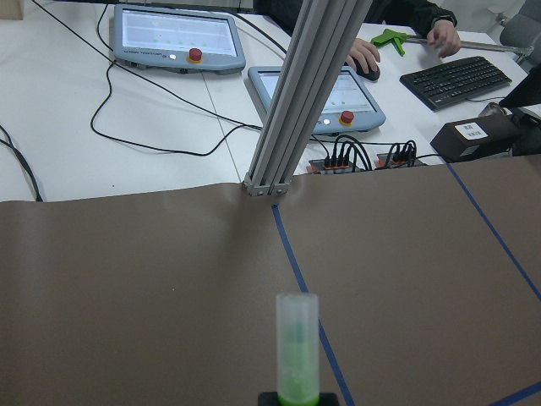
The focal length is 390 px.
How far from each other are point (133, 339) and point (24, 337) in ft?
0.37

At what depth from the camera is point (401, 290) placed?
1.900ft

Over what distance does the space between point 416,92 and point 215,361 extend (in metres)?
0.95

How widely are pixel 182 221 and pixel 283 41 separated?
750mm

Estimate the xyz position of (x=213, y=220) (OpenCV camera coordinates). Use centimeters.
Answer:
(-8.2, 2.3, 56.6)

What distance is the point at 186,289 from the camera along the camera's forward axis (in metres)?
0.50

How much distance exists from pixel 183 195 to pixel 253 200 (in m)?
0.10

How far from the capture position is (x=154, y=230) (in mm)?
533

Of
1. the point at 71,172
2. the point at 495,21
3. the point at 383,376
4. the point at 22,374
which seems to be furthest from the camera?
the point at 495,21

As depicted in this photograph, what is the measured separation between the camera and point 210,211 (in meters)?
0.57

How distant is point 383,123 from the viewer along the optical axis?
3.115 ft

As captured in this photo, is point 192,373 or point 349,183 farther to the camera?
point 349,183

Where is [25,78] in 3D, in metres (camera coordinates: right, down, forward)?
(-0.491, -0.254, 0.783)

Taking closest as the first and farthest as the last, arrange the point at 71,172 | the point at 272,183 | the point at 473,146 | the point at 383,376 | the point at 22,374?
the point at 22,374 < the point at 383,376 < the point at 272,183 < the point at 71,172 < the point at 473,146

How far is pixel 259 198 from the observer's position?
1.999 feet

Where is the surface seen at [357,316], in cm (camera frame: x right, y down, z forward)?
(11.8, 15.3, 53.5)

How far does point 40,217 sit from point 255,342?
31.6cm

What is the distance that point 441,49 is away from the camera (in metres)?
1.21

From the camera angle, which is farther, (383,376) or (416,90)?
(416,90)

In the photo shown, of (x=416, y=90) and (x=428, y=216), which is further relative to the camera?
(x=416, y=90)

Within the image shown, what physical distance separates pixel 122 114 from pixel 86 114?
6.5 centimetres

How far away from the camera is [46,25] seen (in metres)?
0.89

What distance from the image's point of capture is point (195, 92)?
2.900 ft
